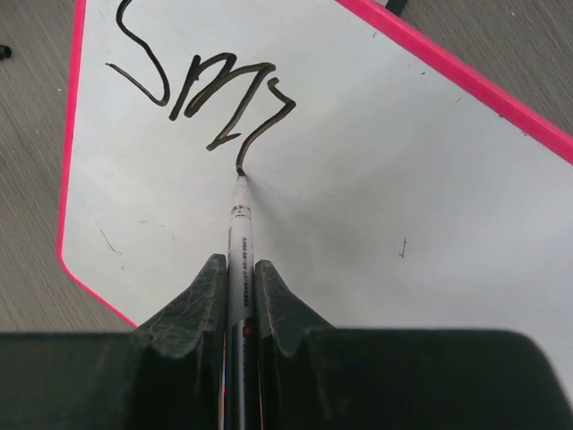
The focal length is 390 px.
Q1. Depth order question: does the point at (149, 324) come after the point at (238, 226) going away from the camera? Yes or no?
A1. no

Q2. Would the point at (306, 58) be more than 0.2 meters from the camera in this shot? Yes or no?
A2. no

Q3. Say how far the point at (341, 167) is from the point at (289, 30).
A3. 0.054 meters

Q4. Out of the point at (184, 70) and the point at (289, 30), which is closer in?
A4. the point at (289, 30)

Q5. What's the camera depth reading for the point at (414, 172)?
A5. 0.146 meters

